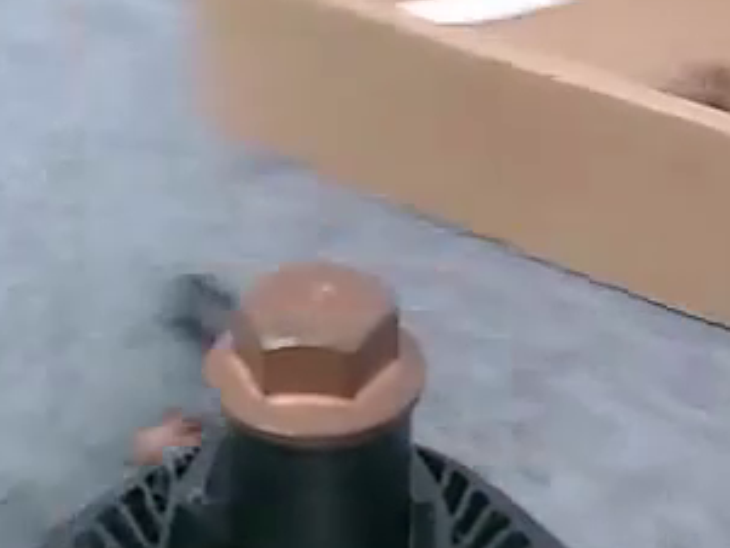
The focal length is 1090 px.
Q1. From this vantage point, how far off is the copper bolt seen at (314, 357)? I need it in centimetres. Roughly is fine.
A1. 11 centimetres

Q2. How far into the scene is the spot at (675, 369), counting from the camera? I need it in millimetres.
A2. 294 millimetres

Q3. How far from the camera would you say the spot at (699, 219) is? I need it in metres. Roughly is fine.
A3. 0.28 metres

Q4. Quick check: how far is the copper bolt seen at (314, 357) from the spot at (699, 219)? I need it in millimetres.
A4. 195 millimetres

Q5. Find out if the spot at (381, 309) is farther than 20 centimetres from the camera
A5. no

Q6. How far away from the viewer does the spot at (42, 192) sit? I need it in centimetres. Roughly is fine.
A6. 34 centimetres

